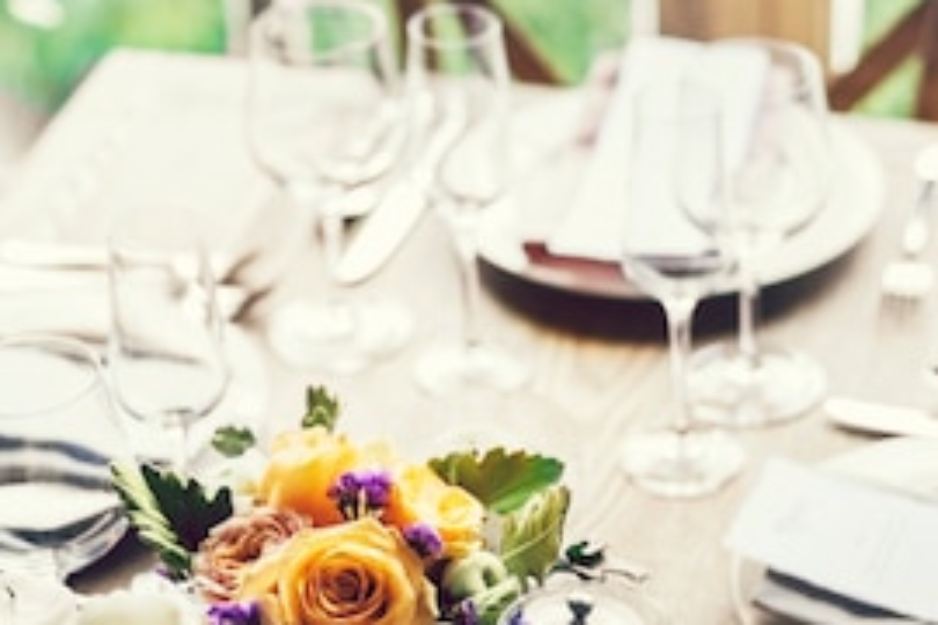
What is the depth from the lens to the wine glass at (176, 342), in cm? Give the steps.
Opposite edges: (155, 229), (173, 461)
Real span parallel to the image plane ≈ 12.8 cm
Span in the image = √((173 − 155)² + (461 − 229)²) = 233 px
Focal length ≈ 2660 px
Distance = focal length × real span ÷ span in the image = 2660 × 12.8 ÷ 233 = 146.1 cm
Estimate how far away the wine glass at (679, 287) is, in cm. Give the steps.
Opposite edges: (679, 73), (679, 498)
Real span parallel to the image plane ≈ 24.9 cm
Span in the image = 498 − 73 = 425 px
Distance = focal length × real span ÷ span in the image = 2660 × 24.9 ÷ 425 = 155.8 cm
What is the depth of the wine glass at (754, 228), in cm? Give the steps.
Opposite edges: (759, 45), (759, 429)
Real span parallel to the image plane ≈ 23.6 cm
Span in the image = 429 − 45 = 384 px
Distance = focal length × real span ÷ span in the image = 2660 × 23.6 ÷ 384 = 163.5 cm
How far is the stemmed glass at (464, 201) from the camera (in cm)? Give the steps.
Opposite edges: (456, 2), (471, 387)
Real span parallel to the image plane ≈ 24.3 cm
Span in the image = √((471 − 456)² + (387 − 2)²) = 385 px
Distance = focal length × real span ÷ span in the image = 2660 × 24.3 ÷ 385 = 167.9 cm
